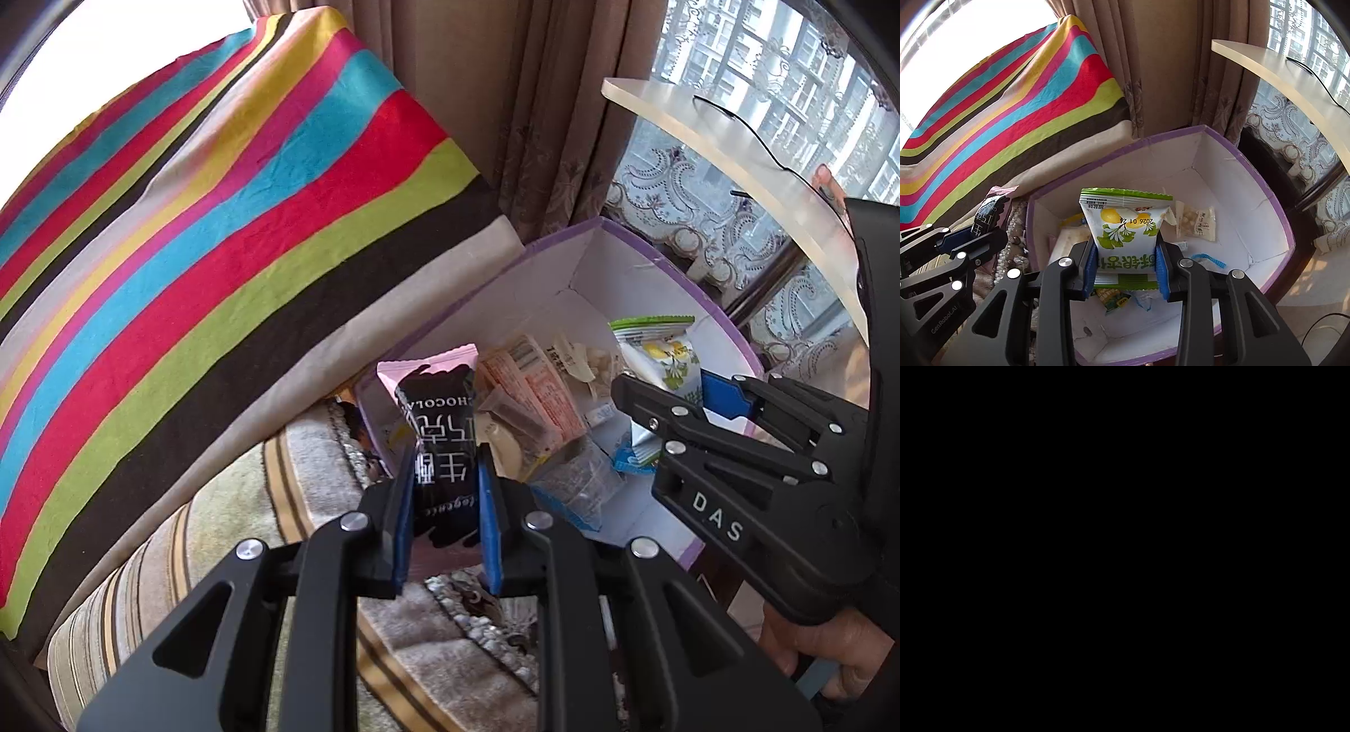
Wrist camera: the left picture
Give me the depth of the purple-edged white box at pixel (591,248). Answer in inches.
13.5
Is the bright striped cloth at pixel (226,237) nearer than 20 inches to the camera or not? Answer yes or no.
yes
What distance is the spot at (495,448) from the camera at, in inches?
9.6
